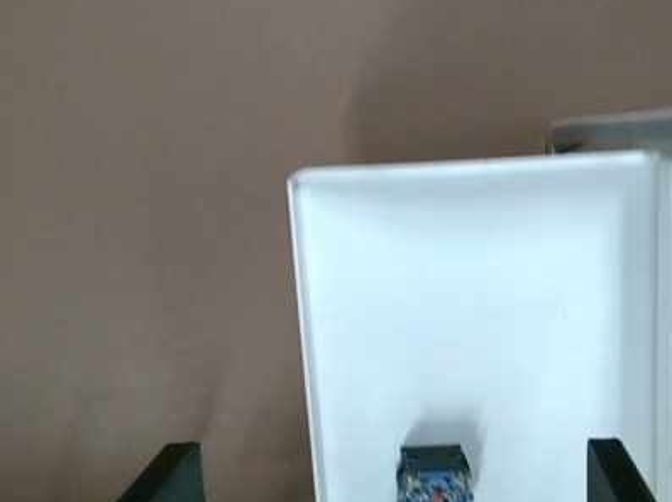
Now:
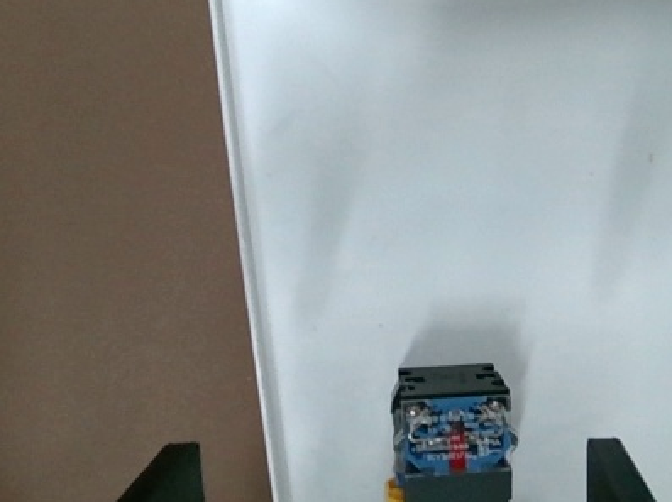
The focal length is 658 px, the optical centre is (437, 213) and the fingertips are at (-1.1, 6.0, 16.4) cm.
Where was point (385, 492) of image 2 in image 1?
out of view
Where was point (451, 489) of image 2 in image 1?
out of view
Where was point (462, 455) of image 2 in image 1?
out of view
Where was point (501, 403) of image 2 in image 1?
[464, 474]
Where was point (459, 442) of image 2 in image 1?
[438, 499]
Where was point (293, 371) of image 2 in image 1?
[334, 447]
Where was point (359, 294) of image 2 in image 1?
[378, 398]
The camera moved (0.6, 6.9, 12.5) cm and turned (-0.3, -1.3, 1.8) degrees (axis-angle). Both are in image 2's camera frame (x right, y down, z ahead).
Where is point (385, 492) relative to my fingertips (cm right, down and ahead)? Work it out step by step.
In image 1: out of view, so can't triangulate
Estimated depth ≈ 21.0 cm
Right of the camera = (x - centre x) · depth / focal length = (385 - 437) · 21.0 / 658 = -1.7 cm
Down from the camera = (y - centre y) · depth / focal length = (492 - 213) · 21.0 / 658 = 8.9 cm
From the fingertips = (right, down, depth) - fingertips = (-1.7, 8.9, 21.0) - (-1.1, 6.0, 16.4) = (-0.6, 2.9, 4.6) cm
Would the fingertips close on that exact spot? no
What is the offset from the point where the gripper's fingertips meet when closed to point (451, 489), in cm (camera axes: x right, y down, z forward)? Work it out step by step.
In image 1: out of view, so can't triangulate
Estimated depth ≈ 19.6 cm
Right of the camera = (x - centre x) · depth / focal length = (451 - 437) · 19.6 / 658 = 0.4 cm
Down from the camera = (y - centre y) · depth / focal length = (489 - 213) · 19.6 / 658 = 8.2 cm
From the fingertips = (right, down, depth) - fingertips = (0.4, 8.2, 19.6) - (-1.1, 6.0, 16.4) = (1.5, 2.2, 3.2) cm
Would the fingertips close on that exact spot? no
